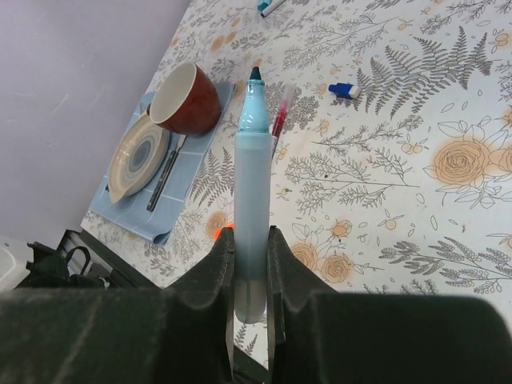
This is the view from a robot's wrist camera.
Query: Find which of the light blue pen @ <253, 138> and the red-brown cup @ <186, 106> lies farther from the camera.
Result: The red-brown cup.
Query: Not the length, the width: how wide is the red-brown cup @ <186, 106>?
Result: 114 millimetres.
Query: What's the range from the camera to the red pen @ <289, 92>?
Result: 423 millimetres.
